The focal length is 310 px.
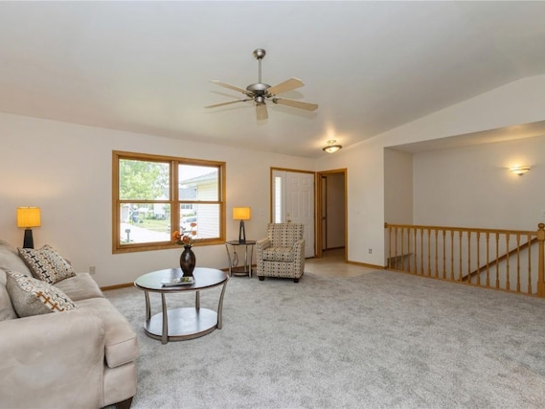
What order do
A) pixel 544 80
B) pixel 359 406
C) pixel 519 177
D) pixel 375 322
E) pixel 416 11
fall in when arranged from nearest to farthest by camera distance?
pixel 359 406 → pixel 416 11 → pixel 375 322 → pixel 544 80 → pixel 519 177

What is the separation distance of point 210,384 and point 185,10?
2792mm

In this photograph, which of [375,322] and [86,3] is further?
[375,322]

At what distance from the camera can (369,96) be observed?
4.31 m

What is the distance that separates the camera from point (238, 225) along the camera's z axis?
6012 mm

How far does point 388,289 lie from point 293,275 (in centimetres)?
142

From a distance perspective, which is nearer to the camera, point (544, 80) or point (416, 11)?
point (416, 11)

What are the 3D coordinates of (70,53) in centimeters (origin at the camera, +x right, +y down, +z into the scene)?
(-182, -137, 272)

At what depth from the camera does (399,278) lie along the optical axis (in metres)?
5.24

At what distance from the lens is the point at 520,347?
274cm

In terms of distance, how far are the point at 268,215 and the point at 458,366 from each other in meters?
4.46

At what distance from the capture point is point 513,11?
2.88 m

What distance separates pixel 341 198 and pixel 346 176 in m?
2.53

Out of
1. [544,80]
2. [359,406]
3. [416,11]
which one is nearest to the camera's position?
[359,406]

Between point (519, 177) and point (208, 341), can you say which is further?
point (519, 177)

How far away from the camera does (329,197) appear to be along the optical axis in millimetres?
8805

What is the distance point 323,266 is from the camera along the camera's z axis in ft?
20.5

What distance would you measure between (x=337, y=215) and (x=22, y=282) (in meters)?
8.00

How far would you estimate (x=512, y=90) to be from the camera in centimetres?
444

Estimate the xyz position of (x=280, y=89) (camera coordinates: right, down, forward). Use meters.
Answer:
(0.06, -0.97, 2.58)

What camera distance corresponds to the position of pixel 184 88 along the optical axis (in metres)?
3.55

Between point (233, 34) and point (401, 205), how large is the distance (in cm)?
516

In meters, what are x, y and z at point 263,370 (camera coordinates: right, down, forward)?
(-0.07, 1.26, 2.33)
